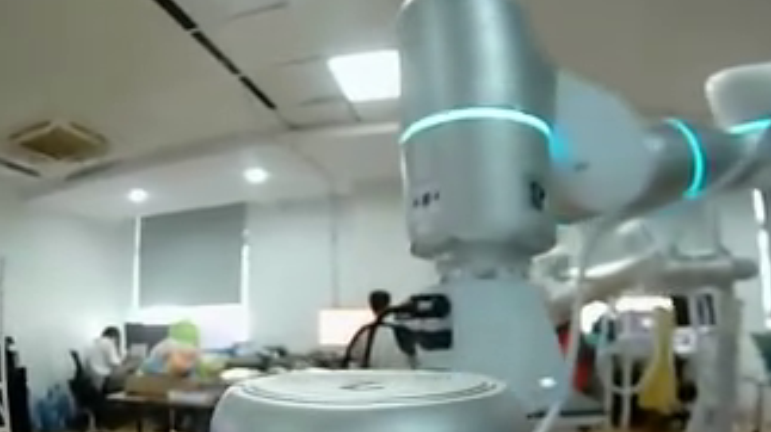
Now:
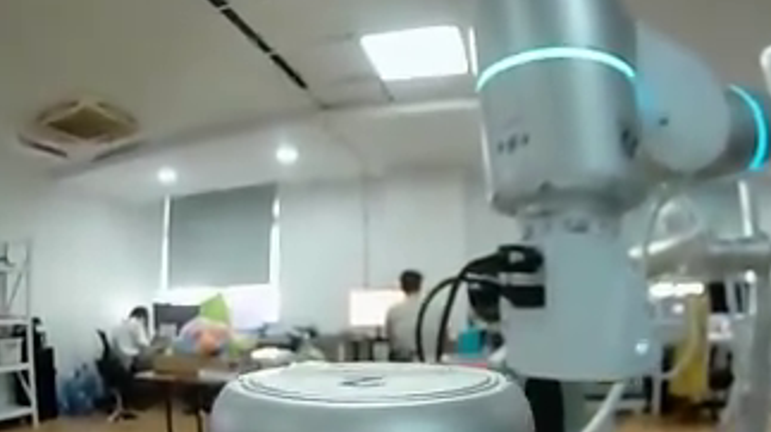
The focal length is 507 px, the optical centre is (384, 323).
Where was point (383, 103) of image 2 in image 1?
[350, 123]
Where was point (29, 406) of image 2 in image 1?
[3, 426]
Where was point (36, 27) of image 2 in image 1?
[11, 47]
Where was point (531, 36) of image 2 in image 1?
[450, 95]
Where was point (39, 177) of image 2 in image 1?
[12, 196]
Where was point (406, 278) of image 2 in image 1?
[375, 297]
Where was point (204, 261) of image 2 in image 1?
[174, 281]
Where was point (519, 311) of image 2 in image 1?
[430, 352]
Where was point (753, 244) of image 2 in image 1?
[713, 260]
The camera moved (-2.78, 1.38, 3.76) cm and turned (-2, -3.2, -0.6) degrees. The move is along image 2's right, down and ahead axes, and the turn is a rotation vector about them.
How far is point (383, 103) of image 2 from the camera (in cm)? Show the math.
In image 1: (350, 123)
Lens distortion: too large to triangulate
Estimated depth ~ 365.5 cm
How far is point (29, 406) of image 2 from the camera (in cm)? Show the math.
In image 1: (3, 426)
Lens distortion: too large to triangulate
Estimated depth ~ 390.7 cm
